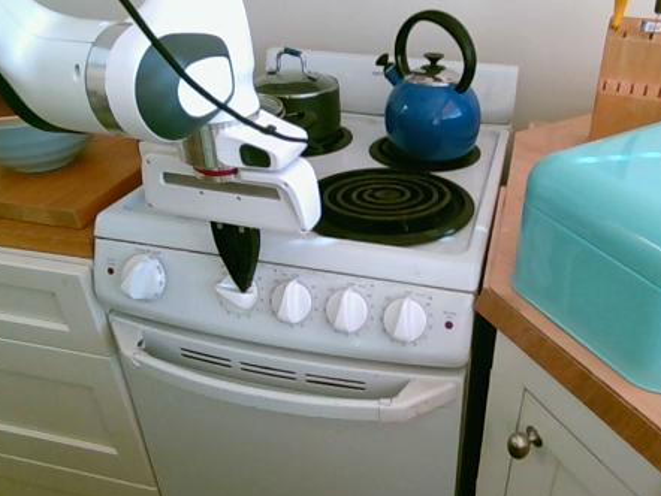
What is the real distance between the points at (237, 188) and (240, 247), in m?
0.077
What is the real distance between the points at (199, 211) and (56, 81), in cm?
20.9
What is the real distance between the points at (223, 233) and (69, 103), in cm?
22.5
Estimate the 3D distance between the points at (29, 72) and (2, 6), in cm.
5.0
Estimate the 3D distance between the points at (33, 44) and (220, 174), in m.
0.191
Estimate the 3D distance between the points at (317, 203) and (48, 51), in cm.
27.0
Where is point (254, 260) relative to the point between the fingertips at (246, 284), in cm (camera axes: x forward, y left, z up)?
-1.4, -1.4, 2.9
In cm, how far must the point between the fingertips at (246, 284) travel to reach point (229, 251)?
5.3
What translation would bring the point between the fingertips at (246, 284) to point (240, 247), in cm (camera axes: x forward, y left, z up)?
-4.1, -0.4, 4.6
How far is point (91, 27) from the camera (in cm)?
46.2
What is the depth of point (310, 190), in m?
0.597
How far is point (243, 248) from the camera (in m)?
0.654
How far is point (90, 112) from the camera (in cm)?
46.4
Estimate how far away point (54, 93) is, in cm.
46.3
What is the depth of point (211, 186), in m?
0.618
